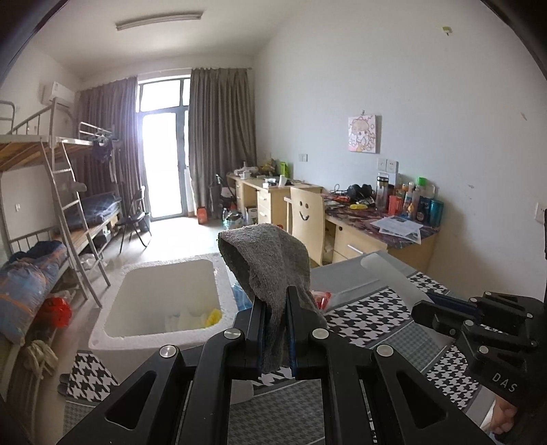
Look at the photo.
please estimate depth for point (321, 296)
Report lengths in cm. 43.4
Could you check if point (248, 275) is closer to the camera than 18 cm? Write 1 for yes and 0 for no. 1
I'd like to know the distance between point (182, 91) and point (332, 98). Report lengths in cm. 283.4
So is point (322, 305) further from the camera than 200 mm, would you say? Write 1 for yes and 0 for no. 1
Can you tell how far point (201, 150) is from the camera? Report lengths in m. 3.216
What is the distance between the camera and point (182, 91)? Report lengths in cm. 281.7
